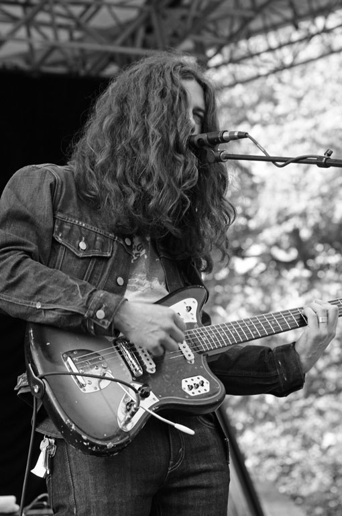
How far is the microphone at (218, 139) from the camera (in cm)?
438.4
